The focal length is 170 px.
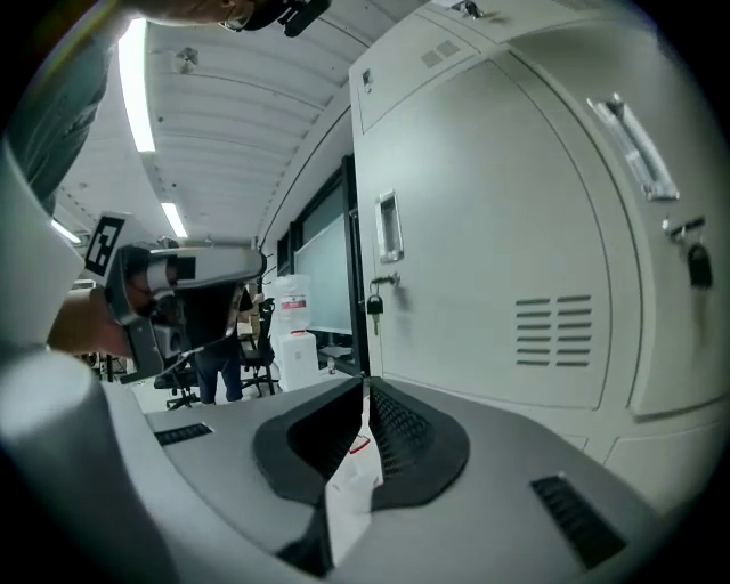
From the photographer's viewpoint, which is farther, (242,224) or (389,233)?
(242,224)

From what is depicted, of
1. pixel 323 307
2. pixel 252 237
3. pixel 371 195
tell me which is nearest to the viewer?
pixel 371 195

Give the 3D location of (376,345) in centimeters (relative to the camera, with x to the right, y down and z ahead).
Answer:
(1.6, 7.8, 25.6)

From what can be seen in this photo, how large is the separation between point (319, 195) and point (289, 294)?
60.54 inches

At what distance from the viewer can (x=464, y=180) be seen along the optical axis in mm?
150

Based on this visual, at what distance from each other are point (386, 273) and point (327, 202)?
220.1 centimetres

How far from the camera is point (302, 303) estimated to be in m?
1.331

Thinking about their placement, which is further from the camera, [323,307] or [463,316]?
[323,307]

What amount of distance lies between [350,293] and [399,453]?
1364mm

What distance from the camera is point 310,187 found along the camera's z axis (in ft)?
6.454

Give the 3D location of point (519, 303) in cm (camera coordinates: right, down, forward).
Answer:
(13.2, 0.9, 12.0)

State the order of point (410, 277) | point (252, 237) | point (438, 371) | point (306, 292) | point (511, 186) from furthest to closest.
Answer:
point (252, 237) > point (306, 292) > point (410, 277) > point (438, 371) > point (511, 186)

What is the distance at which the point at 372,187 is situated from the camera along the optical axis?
25.8cm

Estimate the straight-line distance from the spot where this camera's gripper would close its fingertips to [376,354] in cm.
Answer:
15.6

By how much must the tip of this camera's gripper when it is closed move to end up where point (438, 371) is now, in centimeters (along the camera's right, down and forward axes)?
(9.0, 3.6, 7.3)

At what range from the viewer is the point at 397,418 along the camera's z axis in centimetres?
7.3

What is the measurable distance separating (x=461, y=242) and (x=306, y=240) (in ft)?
9.101

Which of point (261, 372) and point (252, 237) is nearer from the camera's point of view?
point (261, 372)

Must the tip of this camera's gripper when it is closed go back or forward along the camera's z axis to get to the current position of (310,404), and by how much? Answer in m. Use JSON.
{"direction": "back", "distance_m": 0.038}

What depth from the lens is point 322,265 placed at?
201.7 centimetres

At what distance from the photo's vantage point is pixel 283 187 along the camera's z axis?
2065 millimetres

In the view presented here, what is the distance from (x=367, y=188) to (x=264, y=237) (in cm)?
381.2

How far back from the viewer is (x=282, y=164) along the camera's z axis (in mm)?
1766

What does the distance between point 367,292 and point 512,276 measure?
0.193 m

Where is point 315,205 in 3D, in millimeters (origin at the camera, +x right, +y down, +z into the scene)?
(-727, -1256, 2265)

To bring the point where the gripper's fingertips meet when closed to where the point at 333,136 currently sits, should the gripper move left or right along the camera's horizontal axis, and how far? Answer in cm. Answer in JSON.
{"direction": "left", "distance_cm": 29.1}

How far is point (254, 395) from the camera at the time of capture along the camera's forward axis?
5.786 ft
